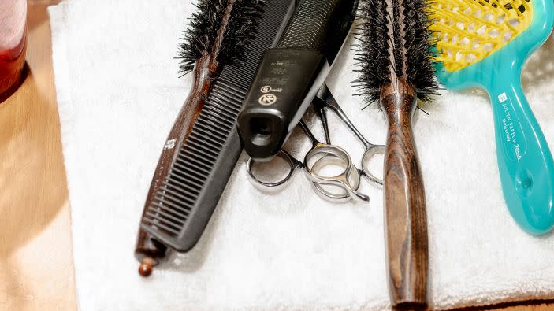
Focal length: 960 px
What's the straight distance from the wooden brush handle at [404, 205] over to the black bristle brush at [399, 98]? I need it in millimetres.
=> ~77 mm
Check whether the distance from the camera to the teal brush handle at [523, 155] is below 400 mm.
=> Nope
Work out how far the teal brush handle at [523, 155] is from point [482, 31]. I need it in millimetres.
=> ~92 mm
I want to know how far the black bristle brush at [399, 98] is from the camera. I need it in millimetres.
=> ~616 mm
